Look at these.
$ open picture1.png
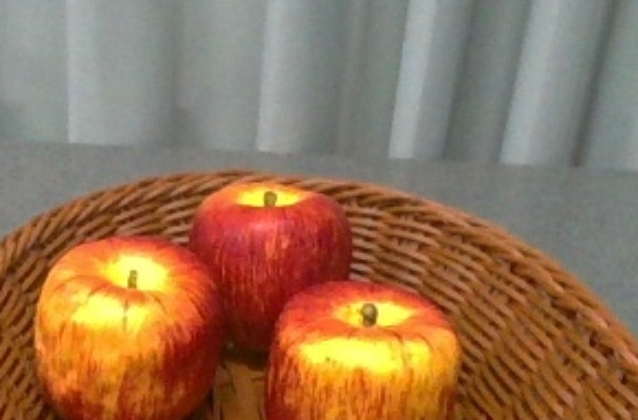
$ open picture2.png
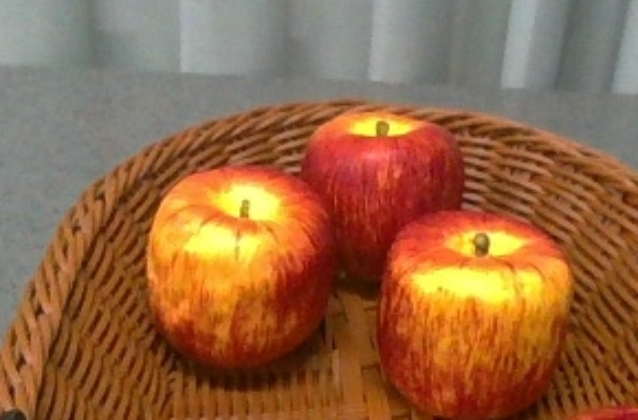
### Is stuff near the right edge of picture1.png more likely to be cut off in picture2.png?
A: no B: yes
B: yes

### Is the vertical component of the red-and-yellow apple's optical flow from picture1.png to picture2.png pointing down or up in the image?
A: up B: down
A: up

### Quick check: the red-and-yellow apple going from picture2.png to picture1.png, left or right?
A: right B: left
B: left

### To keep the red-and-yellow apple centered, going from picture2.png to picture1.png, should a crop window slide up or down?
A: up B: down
B: down

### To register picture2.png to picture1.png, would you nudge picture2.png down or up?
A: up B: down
B: down

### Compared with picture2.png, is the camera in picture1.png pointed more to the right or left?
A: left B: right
B: right

